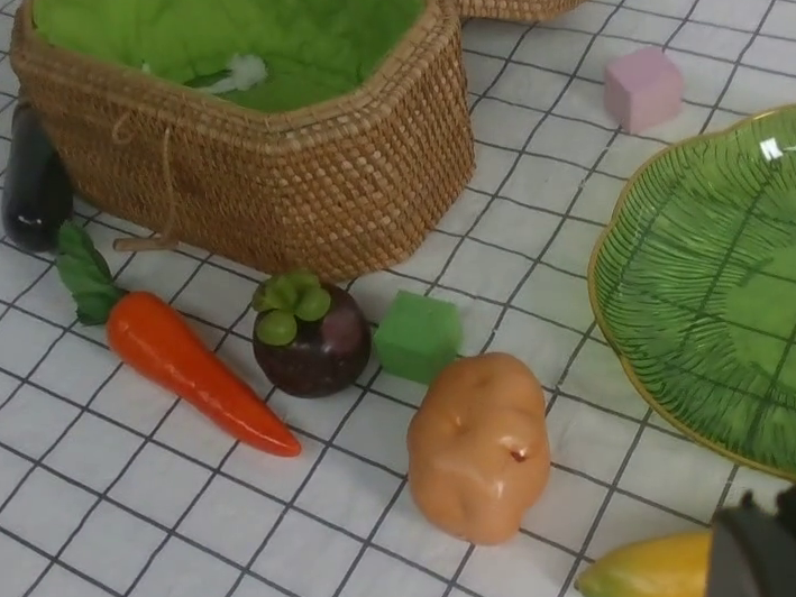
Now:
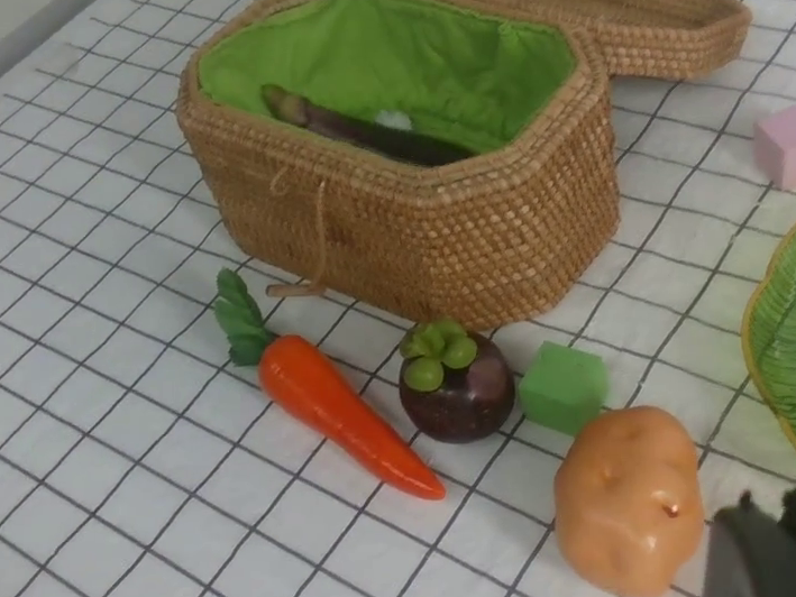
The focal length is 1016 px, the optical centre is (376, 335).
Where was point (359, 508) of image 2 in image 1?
[214, 469]
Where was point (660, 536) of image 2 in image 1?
[508, 481]
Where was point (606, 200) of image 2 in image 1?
[461, 146]
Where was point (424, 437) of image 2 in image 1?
[280, 393]
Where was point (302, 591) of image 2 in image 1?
[154, 558]
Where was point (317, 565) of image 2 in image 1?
[170, 529]
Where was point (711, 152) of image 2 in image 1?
[563, 96]
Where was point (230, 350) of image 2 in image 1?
[77, 309]
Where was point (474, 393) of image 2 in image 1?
[328, 345]
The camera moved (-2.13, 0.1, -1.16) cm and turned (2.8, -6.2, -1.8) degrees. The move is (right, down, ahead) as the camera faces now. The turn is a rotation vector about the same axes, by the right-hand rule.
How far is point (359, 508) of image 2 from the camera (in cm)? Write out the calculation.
In image 1: (214, 469)
Lens distortion: small
With the camera's turn undone = (214, 469) rotated by (-2.8, 6.2, 1.8) degrees = (320, 515)
Disparity in x = 320 − 359 = -39 px
Pixels from centre = 320 − 376 = -56 px
Depth = (focal length × move right − pixels from centre × move ahead) / disparity = (1016 × (-2.13) − (-56) × (-1.16)) / (-39) = (-2164.08 − 64.96) / (-39) = -2229.04 / (-39) = 57.2 cm
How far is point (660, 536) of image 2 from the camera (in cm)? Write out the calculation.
In image 1: (508, 481)
Lens distortion: small
With the camera's turn undone = (508, 481) rotated by (-2.8, 6.2, 1.8) degrees = (618, 542)
Disparity in x = 618 − 660 = -42 px
Pixels from centre = 618 − 376 = 242 px
Depth = (focal length × move right − pixels from centre × move ahead) / disparity = (1016 × (-2.13) − 242 × (-1.16)) / (-42) = (-2164.08 − (-280.72)) / (-42) = -1883.36 / (-42) = 44.8 cm
